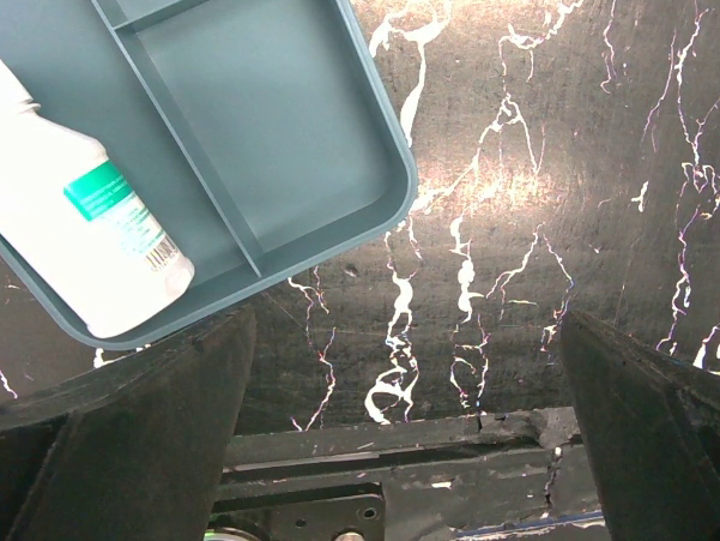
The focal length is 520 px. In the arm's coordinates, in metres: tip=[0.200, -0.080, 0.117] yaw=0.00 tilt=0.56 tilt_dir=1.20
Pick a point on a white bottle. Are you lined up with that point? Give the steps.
White bottle: pixel (54, 196)
Spot straight below the gripper: (369, 239)
Gap right in the image ≈ -0.108 m
Gap up in the image ≈ 0.028 m
Image right, in the arm's axes = (cos(yaw), sin(yaw)) = (cos(0.00), sin(0.00)) = (1.000, 0.000)
Image up, in the arm's axes = (-sin(yaw), cos(yaw)) = (0.000, 1.000)
Move = gap right × image right + gap up × image up = -0.108 × (1.000, 0.000) + 0.028 × (0.000, 1.000) = (-0.108, 0.028) m
Goal = tip + move = (0.200, -0.080) + (-0.108, 0.028) = (0.092, -0.052) m
Distance to move = √((-0.108)² + 0.028²) = 0.112 m
Lined up (within 0.02 m)? 0.112 ≥ 0.02, so no
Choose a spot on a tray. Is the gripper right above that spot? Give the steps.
Tray: pixel (201, 64)
Spot straight below the gripper: (369, 239)
Gap right in the image ≈ -0.061 m
Gap up in the image ≈ 0.069 m
Image right, in the arm's axes = (cos(yaw), sin(yaw)) = (cos(0.00), sin(0.00)) = (1.000, 0.000)
Image up, in the arm's axes = (-sin(yaw), cos(yaw)) = (0.000, 1.000)
Move = gap right × image right + gap up × image up = -0.061 × (1.000, 0.000) + 0.069 × (0.000, 1.000) = (-0.061, 0.069) m
Goal = tip + move = (0.200, -0.080) + (-0.061, 0.069) = (0.139, -0.011) m
Distance to move = √((-0.061)² + 0.069²) = 0.092 m
Lined up (within 0.02 m)? 0.092 ≥ 0.02, so no
